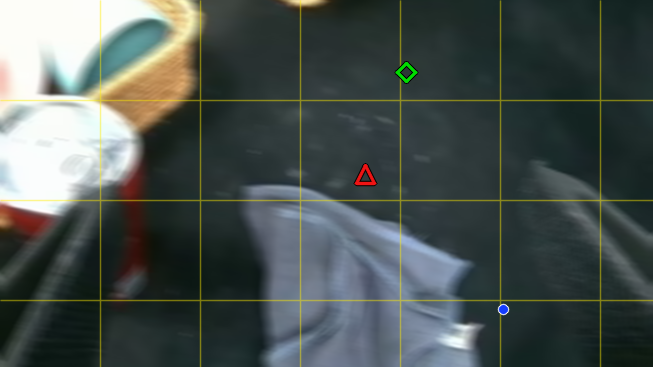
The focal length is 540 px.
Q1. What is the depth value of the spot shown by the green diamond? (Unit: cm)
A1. The camera sees the spot shown by the green diamond at a depth of 45.1 centimetres.

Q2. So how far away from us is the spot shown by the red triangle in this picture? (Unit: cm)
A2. The spot shown by the red triangle lies at roughly 40.0 centimetres from the camera.

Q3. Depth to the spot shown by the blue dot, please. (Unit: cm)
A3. The spot shown by the blue dot appears at a camera distance of 38.4 centimetres.

